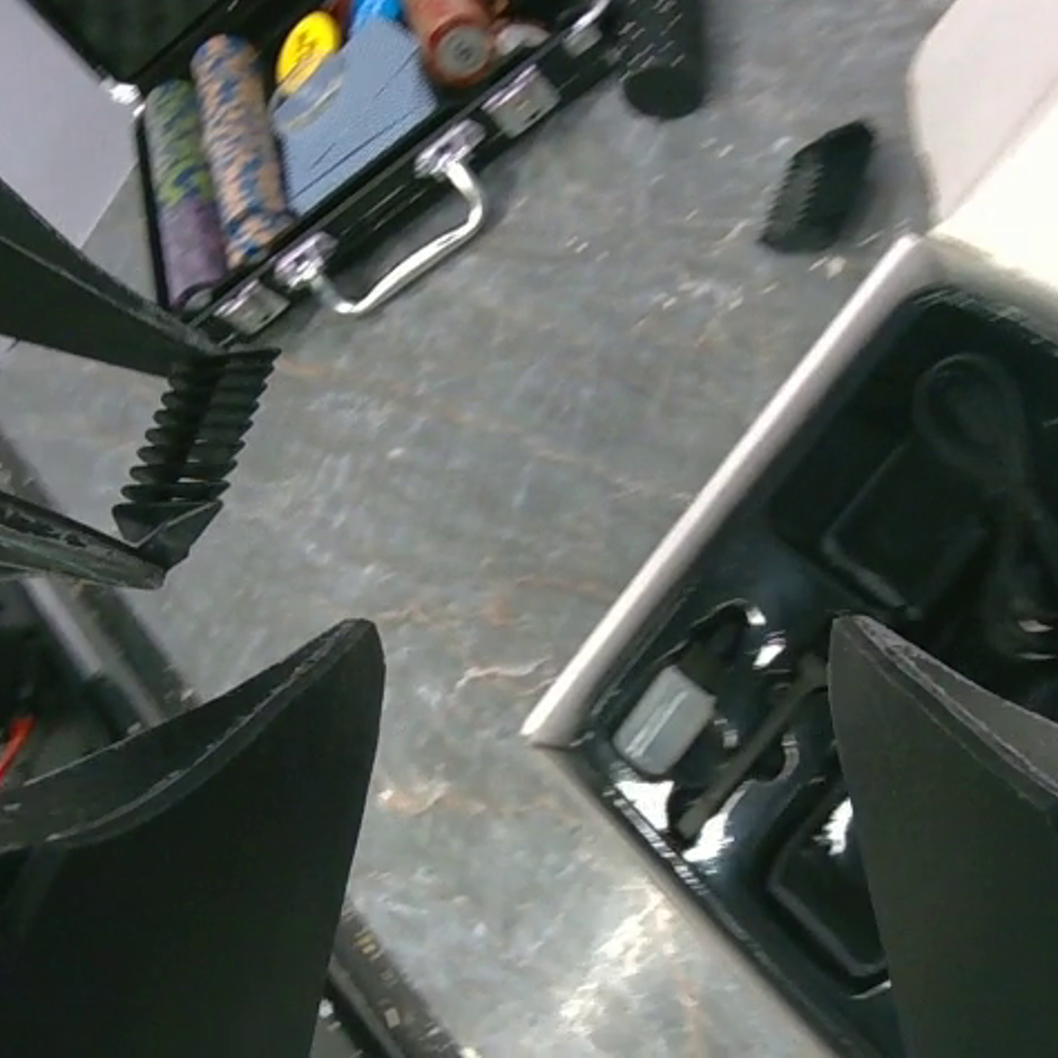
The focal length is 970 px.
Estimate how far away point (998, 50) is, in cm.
27.1
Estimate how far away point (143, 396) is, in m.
0.58
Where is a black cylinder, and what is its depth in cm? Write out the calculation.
Position in the image: (648, 59)
Opposite edges: (619, 52), (706, 52)
Apparent span = 706 - 619 = 87 px
Actual span ≈ 3.8 cm
Distance from the camera = focal length · actual span / apparent span = 970 · 3.8 / 87 = 42.4 cm
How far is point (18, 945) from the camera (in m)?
0.06
